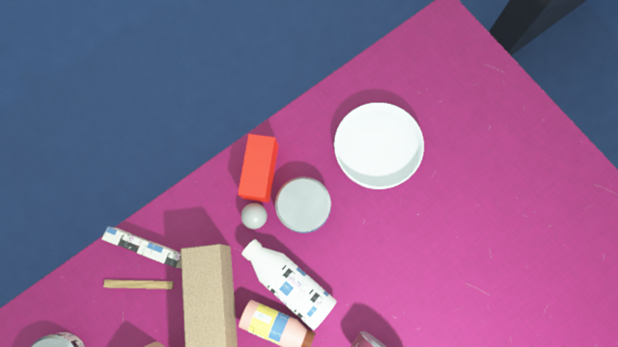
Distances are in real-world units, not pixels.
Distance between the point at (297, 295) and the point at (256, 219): 12.9 cm
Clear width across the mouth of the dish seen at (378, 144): 13.6 cm
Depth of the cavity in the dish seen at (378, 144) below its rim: 2.2 cm
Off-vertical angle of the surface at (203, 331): 90 degrees
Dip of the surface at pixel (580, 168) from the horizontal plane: 0 degrees
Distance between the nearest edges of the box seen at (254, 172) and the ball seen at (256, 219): 0.7 cm
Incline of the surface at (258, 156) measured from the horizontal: 0 degrees
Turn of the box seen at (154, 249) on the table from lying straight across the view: 20 degrees
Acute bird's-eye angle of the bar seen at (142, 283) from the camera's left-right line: 1 degree
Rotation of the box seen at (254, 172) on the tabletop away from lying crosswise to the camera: 82 degrees
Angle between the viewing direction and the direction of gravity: 12 degrees
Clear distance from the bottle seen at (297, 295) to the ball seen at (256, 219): 1.7 cm
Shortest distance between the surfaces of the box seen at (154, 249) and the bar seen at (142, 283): 2.4 cm
